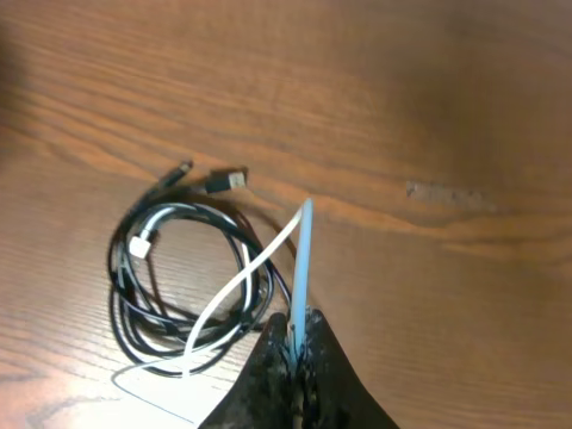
depth from camera for the spot at (427, 116)
(Unit: inches)
=> 13.3 in
The spot at (448, 49) — depth? (Unit: inches)
=> 13.3 in
Depth of the spot at (448, 53) from the viewer? (Unit: inches)
=> 13.3 in
